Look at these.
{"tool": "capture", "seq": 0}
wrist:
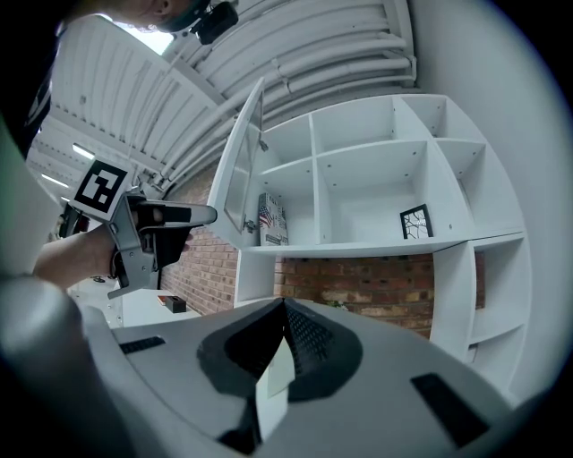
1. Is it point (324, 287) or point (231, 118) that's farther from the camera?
Point (231, 118) lies farther out.
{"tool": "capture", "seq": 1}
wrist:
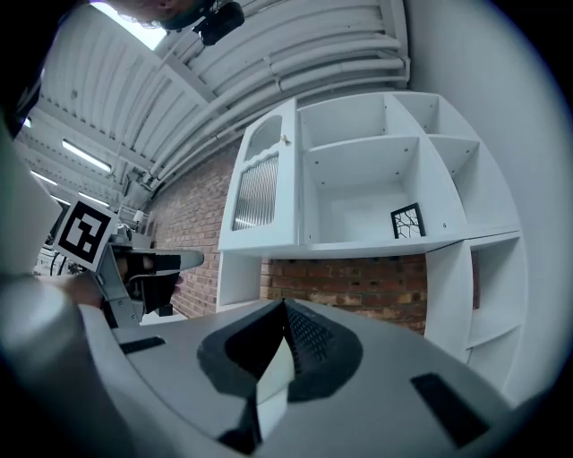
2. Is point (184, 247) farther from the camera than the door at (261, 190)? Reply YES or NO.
YES
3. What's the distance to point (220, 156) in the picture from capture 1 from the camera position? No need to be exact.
Point (220, 156) in the picture from capture 1 sits about 1294mm away.
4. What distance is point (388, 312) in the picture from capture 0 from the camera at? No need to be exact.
It's roughly 424mm from the lens.
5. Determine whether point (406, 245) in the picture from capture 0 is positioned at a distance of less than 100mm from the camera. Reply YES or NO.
NO
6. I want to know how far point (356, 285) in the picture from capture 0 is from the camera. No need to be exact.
Roughly 519mm from the viewpoint.
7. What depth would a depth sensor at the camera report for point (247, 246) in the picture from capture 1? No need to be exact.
About 355mm.
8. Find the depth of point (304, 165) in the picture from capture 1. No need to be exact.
Depth: 425mm.
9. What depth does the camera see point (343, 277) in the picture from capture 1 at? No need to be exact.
The depth is 524mm.
